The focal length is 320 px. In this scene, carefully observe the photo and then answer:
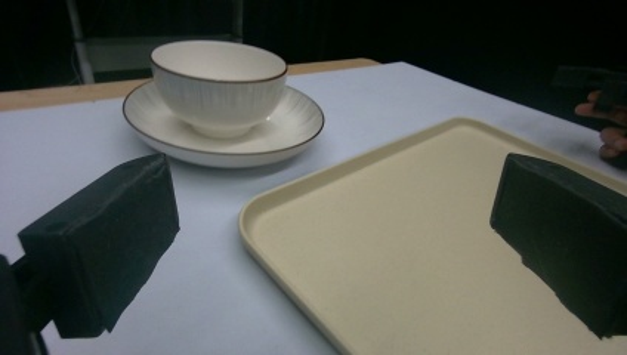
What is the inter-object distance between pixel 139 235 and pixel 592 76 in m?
0.529

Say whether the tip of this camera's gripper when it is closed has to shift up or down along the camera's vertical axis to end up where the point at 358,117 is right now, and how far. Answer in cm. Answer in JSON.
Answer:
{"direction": "up", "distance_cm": 7.3}

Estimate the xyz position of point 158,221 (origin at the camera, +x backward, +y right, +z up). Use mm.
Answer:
(-76, -37, -10)

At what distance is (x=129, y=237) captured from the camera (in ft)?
0.217

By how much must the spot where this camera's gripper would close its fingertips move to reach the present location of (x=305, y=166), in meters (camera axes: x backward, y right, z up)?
(-0.188, -0.012, 0.006)

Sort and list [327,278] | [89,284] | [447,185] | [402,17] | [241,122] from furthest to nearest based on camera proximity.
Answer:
[402,17], [447,185], [241,122], [327,278], [89,284]

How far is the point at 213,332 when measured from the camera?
15.7 centimetres

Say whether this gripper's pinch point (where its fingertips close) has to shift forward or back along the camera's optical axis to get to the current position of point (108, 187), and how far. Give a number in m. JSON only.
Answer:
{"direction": "back", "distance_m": 0.043}

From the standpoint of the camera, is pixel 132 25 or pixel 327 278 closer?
pixel 327 278

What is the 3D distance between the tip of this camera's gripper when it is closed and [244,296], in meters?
0.107

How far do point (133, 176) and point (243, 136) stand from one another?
24.4 centimetres

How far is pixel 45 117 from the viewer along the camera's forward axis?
0.298 m

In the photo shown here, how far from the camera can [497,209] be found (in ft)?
0.289

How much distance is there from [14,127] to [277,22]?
2466 mm

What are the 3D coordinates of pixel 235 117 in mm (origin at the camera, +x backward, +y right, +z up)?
(-263, -64, 49)

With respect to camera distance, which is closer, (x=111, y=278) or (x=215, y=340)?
(x=111, y=278)

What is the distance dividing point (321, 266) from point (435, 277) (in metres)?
0.075

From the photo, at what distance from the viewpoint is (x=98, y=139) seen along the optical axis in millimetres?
281

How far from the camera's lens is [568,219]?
6.8 centimetres

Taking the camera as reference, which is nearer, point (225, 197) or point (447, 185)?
point (225, 197)

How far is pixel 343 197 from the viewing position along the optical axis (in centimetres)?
26.3

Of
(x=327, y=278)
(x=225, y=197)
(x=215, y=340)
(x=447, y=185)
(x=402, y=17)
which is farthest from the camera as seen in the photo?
(x=402, y=17)

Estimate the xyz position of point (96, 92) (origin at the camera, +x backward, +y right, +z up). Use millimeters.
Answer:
(-401, -273, 107)

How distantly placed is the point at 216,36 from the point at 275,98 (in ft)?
5.616

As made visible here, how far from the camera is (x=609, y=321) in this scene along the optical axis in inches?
2.39

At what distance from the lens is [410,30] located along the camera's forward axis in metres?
1.140

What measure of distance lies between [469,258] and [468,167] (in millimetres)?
143
